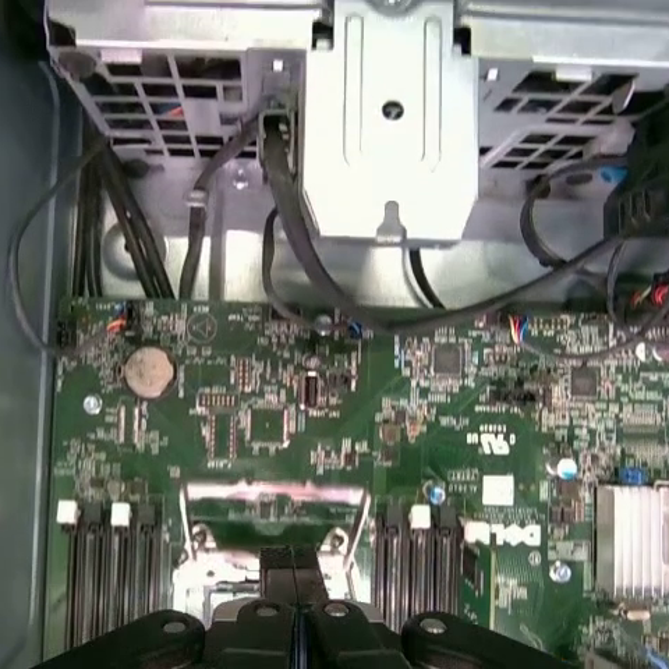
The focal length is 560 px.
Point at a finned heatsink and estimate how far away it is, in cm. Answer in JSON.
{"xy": [652, 528], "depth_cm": 21.9}
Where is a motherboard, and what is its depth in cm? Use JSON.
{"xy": [466, 474], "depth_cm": 22.8}
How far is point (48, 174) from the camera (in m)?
0.22
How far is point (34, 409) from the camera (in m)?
0.21
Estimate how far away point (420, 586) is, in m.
0.22
